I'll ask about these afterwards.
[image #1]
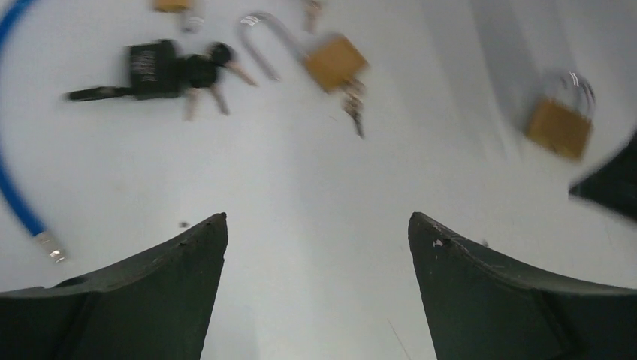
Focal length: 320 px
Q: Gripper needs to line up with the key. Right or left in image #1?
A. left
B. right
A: A.
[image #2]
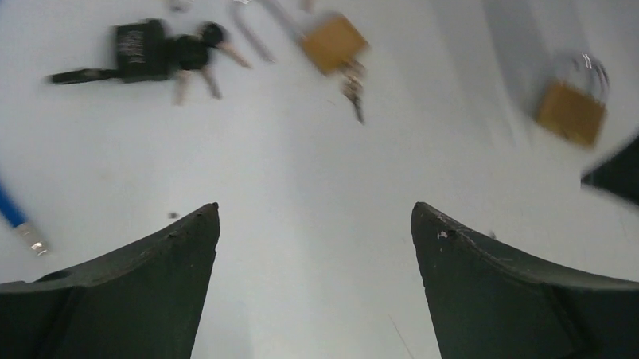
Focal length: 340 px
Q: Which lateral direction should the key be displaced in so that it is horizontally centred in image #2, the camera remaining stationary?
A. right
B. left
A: A.
